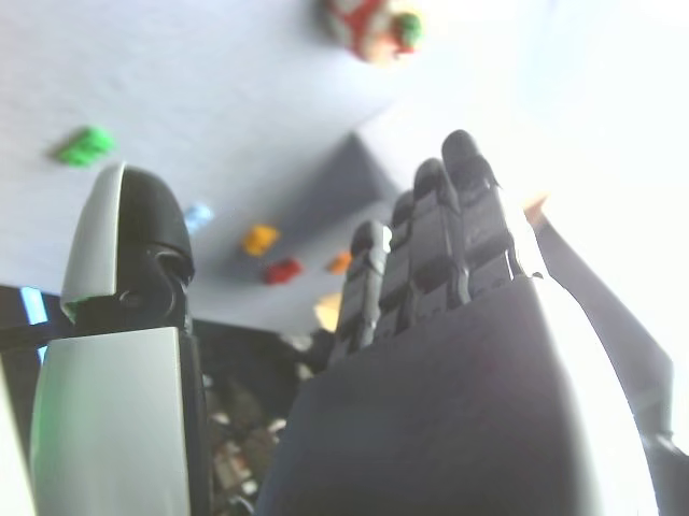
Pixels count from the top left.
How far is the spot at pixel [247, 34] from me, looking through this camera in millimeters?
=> Somewhere near 242 mm.
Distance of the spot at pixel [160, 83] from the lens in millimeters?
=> The camera is 240 mm from the spot at pixel [160, 83].
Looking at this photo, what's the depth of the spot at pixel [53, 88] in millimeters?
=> It's roughly 208 mm from the lens.
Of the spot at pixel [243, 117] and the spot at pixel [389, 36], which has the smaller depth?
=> That would be the spot at pixel [389, 36].
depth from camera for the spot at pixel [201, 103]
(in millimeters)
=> It's roughly 268 mm from the lens.
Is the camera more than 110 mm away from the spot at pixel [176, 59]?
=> Yes.
